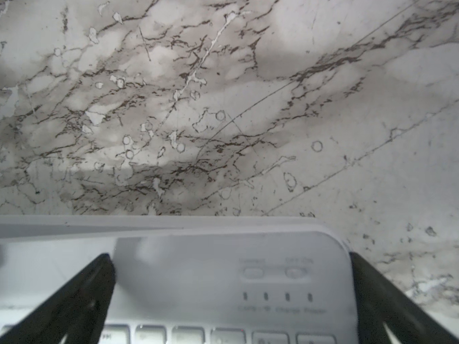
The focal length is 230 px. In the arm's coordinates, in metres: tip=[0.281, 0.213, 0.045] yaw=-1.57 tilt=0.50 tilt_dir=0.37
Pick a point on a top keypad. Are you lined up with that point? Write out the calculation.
Top keypad: at (226, 279)
Where the gripper would land: (229, 271)
Gap right in the image ≈ 0.001 m
Gap up in the image ≈ 0.002 m
Image right, in the arm's axes = (cos(yaw), sin(yaw)) = (cos(-1.57), sin(-1.57)) = (0.001, -1.000)
Image up, in the arm's axes = (-sin(yaw), cos(yaw)) = (1.000, 0.001)
Move = gap right × image right + gap up × image up = 0.001 × (0.001, -1.000) + 0.002 × (1.000, 0.001) = (0.002, -0.001) m
Goal = tip + move = (0.281, 0.213) + (0.002, -0.001) = (0.283, 0.212) m
Distance to move = √(0.002² + (-0.001)²) = 0.002 m
Lined up (within 0.02 m)? 0.002 < 0.02, so yes
